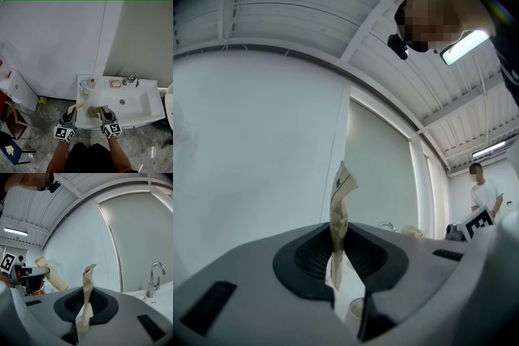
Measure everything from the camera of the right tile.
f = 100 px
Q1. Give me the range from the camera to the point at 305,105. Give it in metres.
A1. Roughly 0.667 m.

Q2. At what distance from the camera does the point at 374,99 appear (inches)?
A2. Roughly 53.2 in.

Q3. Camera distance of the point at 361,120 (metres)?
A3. Roughly 1.291 m.

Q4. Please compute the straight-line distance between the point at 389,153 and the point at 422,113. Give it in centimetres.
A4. Roughly 139.0 cm.

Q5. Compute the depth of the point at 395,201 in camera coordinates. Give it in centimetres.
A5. Roughly 119.4 cm.

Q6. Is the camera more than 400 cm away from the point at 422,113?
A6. No.

